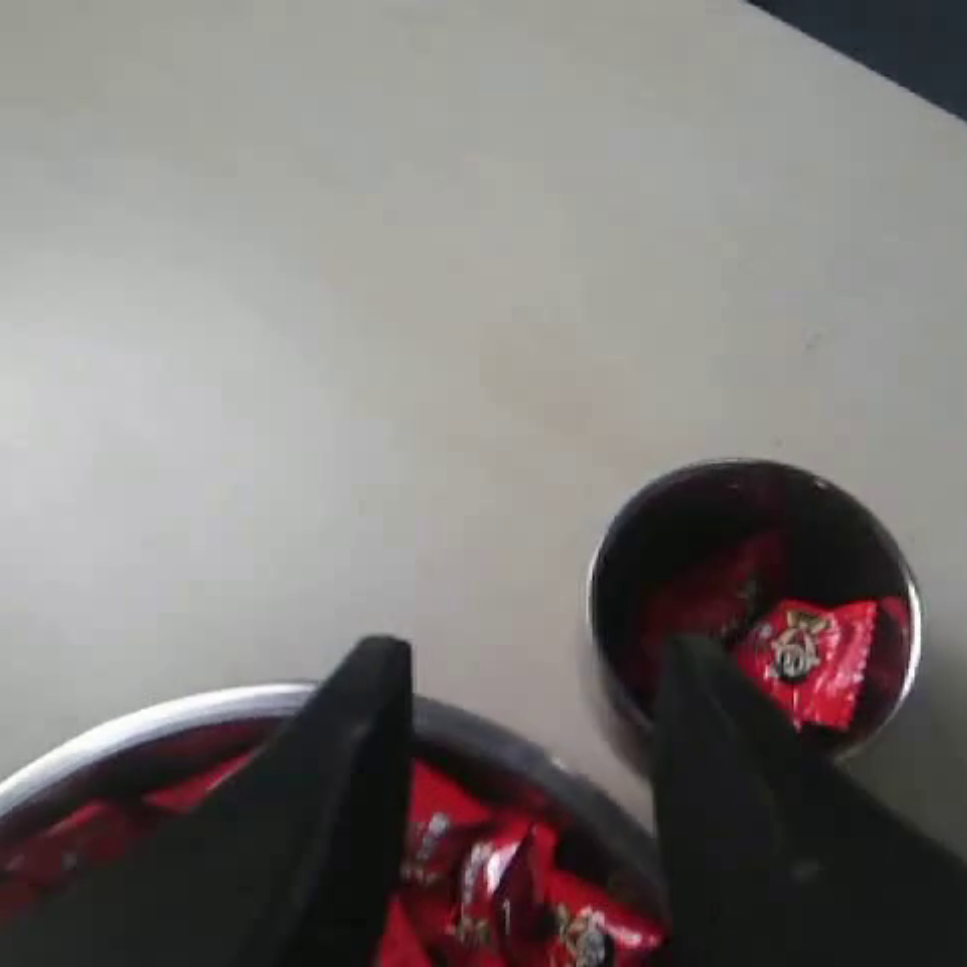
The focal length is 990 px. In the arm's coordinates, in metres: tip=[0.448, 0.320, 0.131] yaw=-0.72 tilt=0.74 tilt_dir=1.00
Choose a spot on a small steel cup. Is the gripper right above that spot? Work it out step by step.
Small steel cup: at (698, 508)
Spot straight below the gripper: (602, 777)
Error right in the picture ~ 0.025 m
Error up in the picture ~ 0.053 m
Picture right, in the arm's axes = (cos(yaw), sin(yaw)) = (cos(-0.72), sin(-0.72)) = (0.752, -0.659)
Picture up, in the arm's axes = (-sin(yaw), cos(yaw)) = (0.659, 0.752)
Move = error right * picture right + error up * picture up = 0.025 * (0.752, -0.659) + 0.053 * (0.659, 0.752) = (0.054, 0.023) m
Goal = tip + move = (0.448, 0.320) + (0.054, 0.023) = (0.502, 0.343) m
Length of the move = sqrt(0.054**2 + 0.023**2) = 0.059 m
Lined up (within 0.02 m)? 0.059 >= 0.02, so no
